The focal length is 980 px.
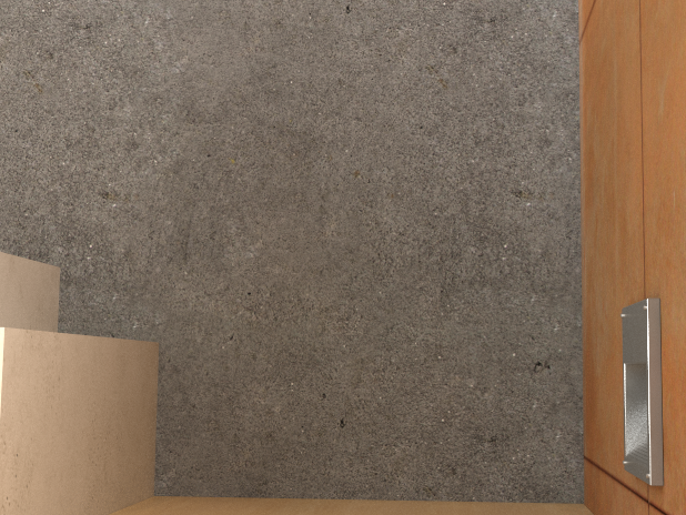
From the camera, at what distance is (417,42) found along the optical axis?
238 centimetres

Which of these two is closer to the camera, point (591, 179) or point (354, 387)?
point (591, 179)

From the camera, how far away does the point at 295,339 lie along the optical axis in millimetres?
2335

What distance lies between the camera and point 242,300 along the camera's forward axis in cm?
236

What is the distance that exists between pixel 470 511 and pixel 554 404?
1.10 ft

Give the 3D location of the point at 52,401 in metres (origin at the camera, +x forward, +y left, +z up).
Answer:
(1.77, 0.51, -0.25)

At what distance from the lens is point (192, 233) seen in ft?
7.86

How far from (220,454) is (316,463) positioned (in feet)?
0.75

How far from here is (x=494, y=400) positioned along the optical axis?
7.42 ft

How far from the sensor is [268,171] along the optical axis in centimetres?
239

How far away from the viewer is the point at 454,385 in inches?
89.7

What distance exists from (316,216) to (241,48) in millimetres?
460

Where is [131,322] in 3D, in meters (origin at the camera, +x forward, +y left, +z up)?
(2.39, 0.51, -0.16)

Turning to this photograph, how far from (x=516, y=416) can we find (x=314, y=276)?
58 cm

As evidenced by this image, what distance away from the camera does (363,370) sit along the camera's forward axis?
2308 millimetres

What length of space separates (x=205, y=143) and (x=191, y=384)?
0.58 meters

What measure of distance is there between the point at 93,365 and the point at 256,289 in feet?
1.67

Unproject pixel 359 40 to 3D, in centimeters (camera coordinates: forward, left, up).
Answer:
(240, -4, 53)

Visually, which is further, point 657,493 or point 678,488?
point 657,493

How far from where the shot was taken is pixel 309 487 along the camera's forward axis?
2292mm

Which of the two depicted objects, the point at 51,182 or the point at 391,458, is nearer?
the point at 391,458

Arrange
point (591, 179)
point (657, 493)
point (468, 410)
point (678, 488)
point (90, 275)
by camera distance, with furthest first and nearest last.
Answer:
point (90, 275)
point (468, 410)
point (591, 179)
point (657, 493)
point (678, 488)

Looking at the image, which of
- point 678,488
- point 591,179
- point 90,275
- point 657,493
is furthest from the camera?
point 90,275
